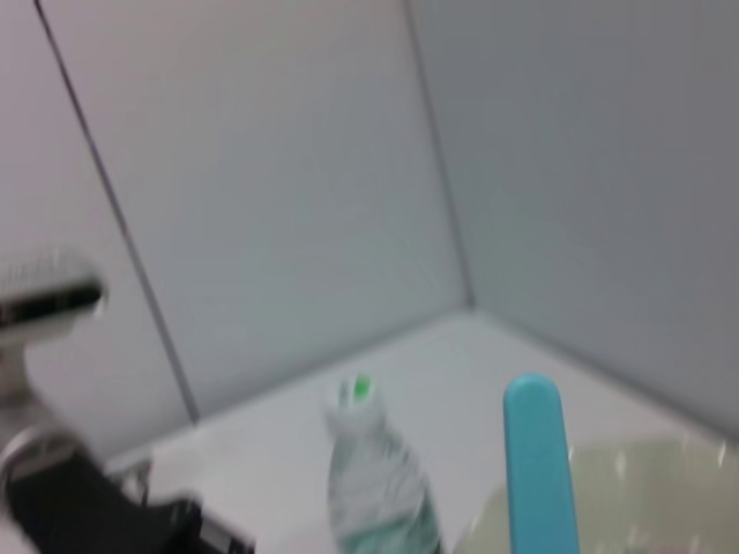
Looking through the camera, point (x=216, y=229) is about 81.6 centimeters away.
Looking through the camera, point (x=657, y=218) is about 56.7 centimeters away.
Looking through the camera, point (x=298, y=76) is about 81.7 centimeters away.
